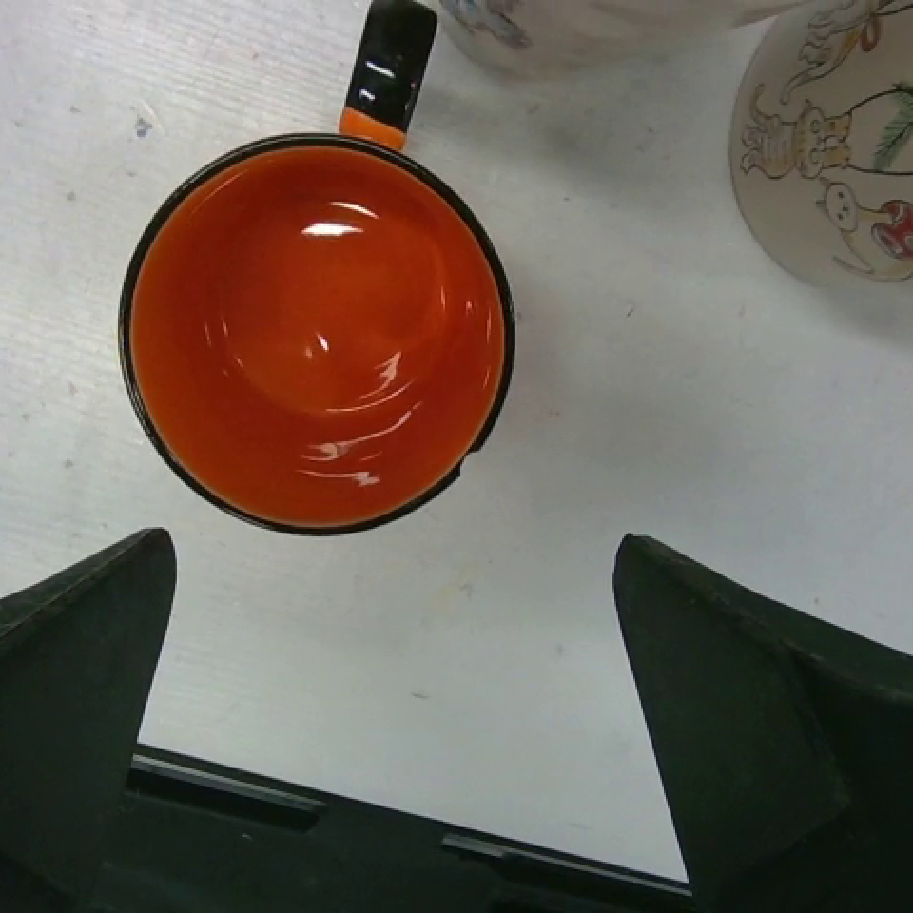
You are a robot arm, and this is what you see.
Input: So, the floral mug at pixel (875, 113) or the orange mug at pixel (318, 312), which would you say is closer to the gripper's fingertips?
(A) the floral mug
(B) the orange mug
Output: B
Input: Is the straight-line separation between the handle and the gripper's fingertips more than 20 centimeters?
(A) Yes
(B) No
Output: B
